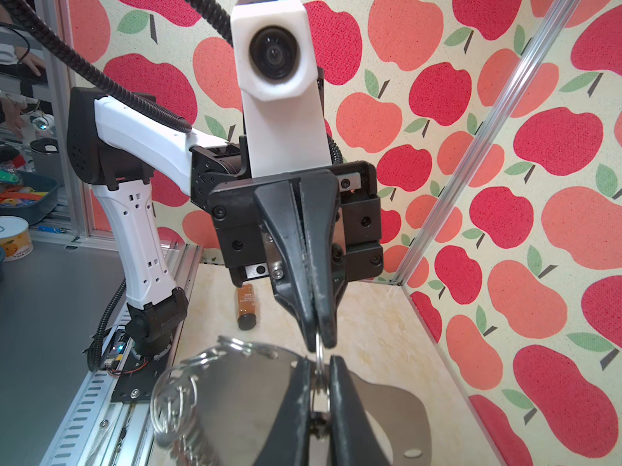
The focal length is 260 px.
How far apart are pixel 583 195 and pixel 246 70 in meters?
0.749

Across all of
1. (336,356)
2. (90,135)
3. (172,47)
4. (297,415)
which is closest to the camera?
(297,415)

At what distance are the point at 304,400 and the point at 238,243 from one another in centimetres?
10.4

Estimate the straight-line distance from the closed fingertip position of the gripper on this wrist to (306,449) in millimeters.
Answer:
34

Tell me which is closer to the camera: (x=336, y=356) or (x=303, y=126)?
(x=336, y=356)

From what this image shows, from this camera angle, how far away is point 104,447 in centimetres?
42.3

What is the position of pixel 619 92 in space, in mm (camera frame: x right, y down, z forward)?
(634, -270, 503)

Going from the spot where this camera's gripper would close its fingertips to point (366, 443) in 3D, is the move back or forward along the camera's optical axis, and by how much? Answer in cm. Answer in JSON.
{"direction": "back", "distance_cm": 3.5}

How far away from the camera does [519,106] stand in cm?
69.0

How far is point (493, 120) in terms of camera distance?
0.722 metres

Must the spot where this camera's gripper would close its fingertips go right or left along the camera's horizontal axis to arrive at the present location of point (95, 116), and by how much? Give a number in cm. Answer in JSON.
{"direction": "left", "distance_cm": 26.7}

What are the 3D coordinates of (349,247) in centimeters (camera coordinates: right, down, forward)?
(2.5, 0.8, 16.5)

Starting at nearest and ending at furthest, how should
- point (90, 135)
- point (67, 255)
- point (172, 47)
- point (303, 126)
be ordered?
point (303, 126)
point (90, 135)
point (172, 47)
point (67, 255)

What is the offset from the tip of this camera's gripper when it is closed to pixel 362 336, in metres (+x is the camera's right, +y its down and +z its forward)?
(0.144, 0.225, 0.644)

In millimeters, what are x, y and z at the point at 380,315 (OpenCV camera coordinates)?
(222, 243, 830)

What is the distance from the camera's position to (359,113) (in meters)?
0.673

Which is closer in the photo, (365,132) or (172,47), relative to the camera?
(172,47)

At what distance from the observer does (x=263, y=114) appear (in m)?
0.140

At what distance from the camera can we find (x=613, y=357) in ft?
1.544

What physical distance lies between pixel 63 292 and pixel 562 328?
1.068m

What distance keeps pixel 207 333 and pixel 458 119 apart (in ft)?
2.784

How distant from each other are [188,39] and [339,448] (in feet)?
2.288

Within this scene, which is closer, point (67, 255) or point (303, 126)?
point (303, 126)

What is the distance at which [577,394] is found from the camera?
1.676ft

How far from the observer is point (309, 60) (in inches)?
4.54

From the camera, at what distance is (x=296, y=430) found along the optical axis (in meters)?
0.068

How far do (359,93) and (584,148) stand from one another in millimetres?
511
